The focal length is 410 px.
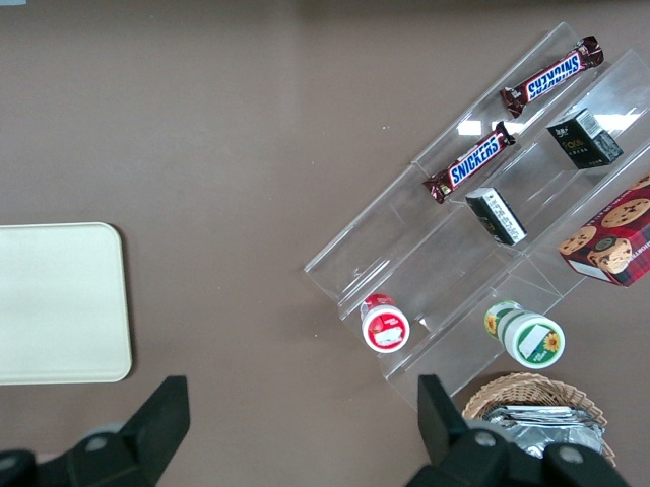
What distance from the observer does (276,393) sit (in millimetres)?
637

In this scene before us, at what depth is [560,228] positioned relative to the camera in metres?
0.471

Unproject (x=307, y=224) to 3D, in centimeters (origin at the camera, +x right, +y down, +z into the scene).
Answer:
(-3.6, -2.4, 61.0)

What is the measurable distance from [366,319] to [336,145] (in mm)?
275

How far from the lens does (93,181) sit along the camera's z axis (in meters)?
0.608

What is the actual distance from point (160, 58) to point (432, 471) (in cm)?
65.0

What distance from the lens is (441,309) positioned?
2.009ft

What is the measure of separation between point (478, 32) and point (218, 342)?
1.969 ft

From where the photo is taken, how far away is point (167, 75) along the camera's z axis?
591 mm

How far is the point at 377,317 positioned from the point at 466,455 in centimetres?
34.1

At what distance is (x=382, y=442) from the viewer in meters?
0.645

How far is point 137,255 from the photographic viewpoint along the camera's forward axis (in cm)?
61.7

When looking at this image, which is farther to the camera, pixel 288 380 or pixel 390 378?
pixel 288 380

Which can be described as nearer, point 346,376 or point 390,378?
point 390,378

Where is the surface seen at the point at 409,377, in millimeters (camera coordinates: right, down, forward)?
(118, 206, 604)

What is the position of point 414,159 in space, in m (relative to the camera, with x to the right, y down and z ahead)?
(0.124, -0.120, 0.596)

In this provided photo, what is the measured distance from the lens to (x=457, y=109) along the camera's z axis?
0.591 meters

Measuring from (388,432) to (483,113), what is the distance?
1.678 ft

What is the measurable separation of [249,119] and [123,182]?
8.36 inches

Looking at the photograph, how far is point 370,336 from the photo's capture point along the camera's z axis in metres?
0.435
